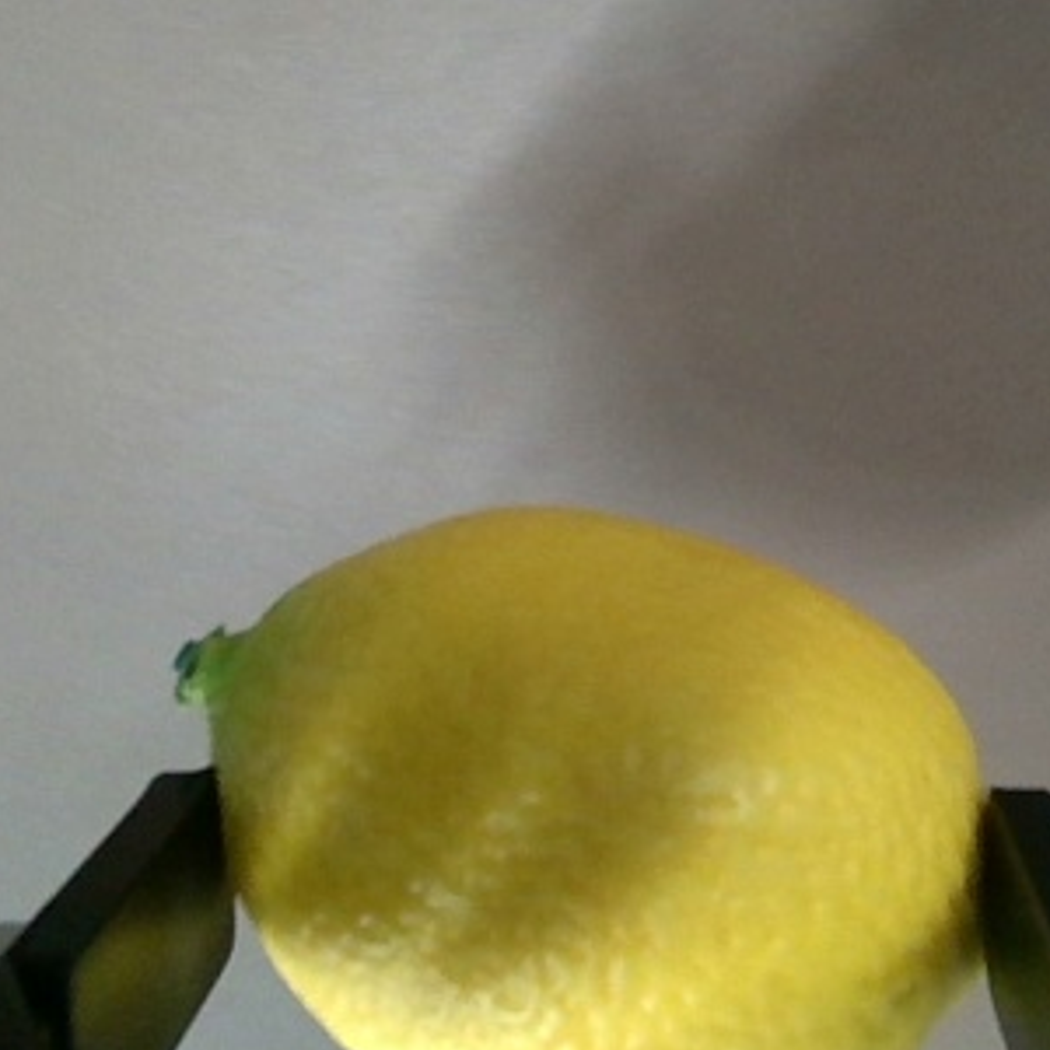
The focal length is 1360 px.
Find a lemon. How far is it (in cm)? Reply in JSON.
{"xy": [600, 820], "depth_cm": 12.3}
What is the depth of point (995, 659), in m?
0.24
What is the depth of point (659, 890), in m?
0.12
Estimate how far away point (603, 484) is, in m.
0.23
